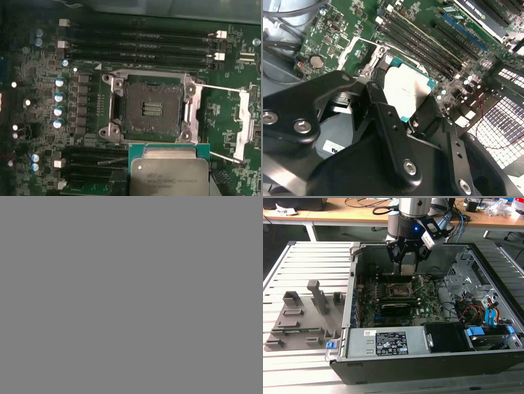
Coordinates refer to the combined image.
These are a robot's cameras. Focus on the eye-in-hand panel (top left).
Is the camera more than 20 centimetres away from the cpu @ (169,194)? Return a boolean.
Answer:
false
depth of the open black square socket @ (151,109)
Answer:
It's about 27.5 centimetres away.
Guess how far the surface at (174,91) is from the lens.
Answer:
Approximately 27.1 centimetres.
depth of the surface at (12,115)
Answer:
It's about 28.8 centimetres away.
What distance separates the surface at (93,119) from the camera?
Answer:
Somewhere near 28.5 centimetres.
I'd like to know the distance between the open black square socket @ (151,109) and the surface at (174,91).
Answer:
I'd say 2.9 centimetres.
